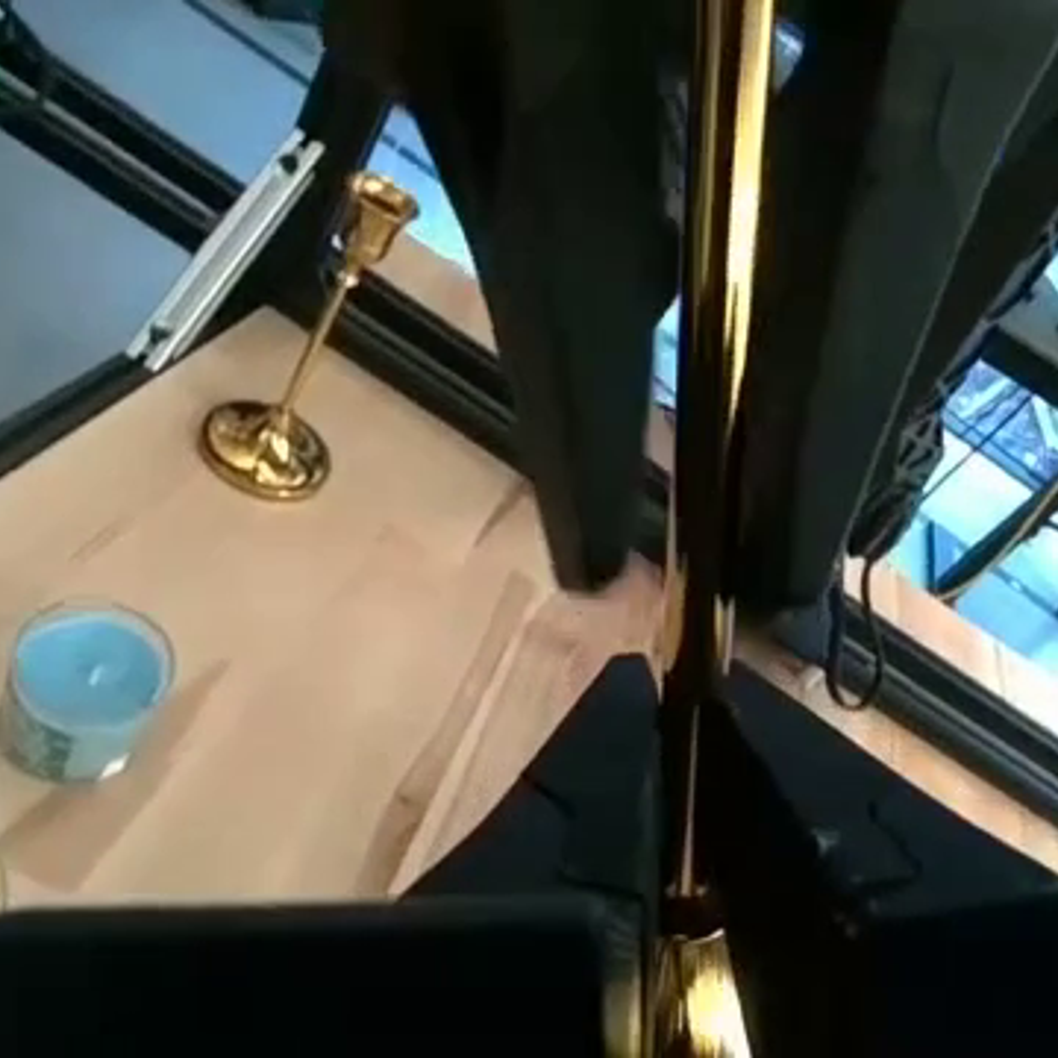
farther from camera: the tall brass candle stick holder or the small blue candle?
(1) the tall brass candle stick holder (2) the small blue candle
1
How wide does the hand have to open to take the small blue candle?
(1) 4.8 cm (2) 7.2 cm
1
